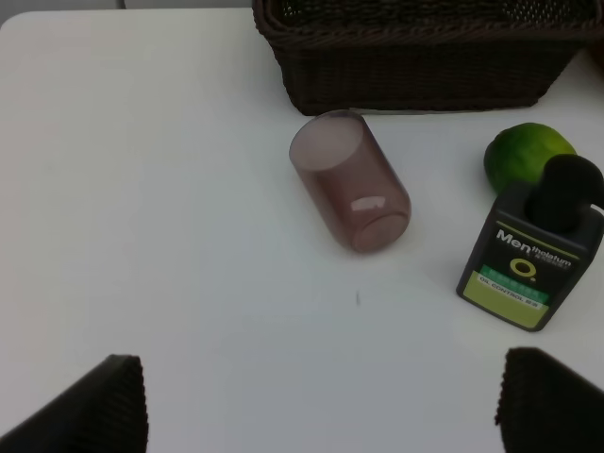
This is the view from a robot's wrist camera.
The point at (356, 244) has a depth from the camera of 0.419 meters.
The camera sees the point at (366, 127) at a depth of 0.440 meters.
The point at (175, 260) sits 0.437 meters from the camera.
The point at (480, 188) is at a depth of 0.485 meters.
